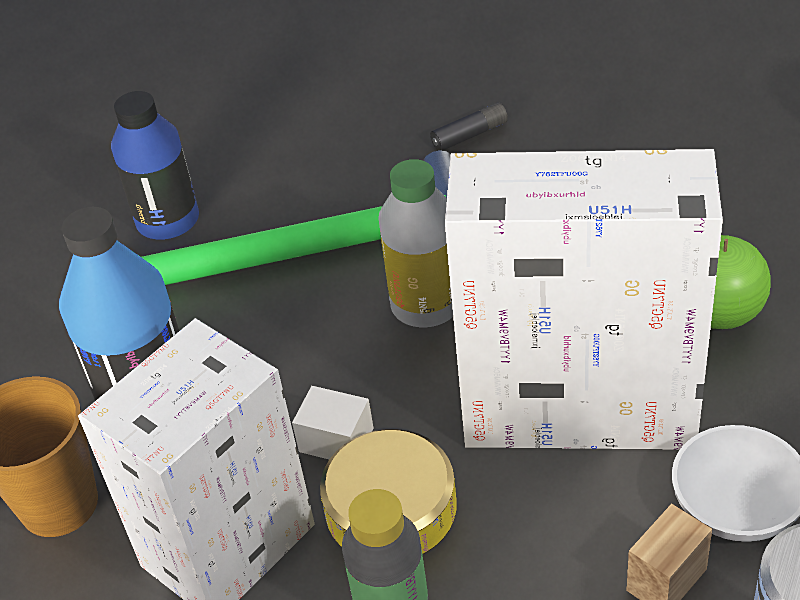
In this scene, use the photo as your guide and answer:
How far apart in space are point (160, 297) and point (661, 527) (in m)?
0.333

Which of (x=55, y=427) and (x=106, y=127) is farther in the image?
(x=106, y=127)

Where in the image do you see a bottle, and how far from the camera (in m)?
(416, 246), 0.919 m

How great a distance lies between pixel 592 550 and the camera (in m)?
0.834

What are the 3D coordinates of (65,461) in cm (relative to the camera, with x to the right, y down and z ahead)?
(-20.6, 10.0, 82.7)

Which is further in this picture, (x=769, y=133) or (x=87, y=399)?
(x=769, y=133)

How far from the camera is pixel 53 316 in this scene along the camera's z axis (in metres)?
1.020

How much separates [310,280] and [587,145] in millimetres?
261

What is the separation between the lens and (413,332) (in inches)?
38.39

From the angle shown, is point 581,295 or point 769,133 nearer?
point 581,295

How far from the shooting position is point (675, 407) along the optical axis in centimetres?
85.0

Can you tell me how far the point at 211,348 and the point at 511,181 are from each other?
0.646 ft

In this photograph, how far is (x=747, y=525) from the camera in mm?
832

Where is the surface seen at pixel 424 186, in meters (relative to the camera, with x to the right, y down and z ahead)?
(0.016, -0.076, 0.898)

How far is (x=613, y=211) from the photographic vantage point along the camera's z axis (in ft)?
2.438

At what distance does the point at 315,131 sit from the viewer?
1147mm

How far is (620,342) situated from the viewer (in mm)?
810

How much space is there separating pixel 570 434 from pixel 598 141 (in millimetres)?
318
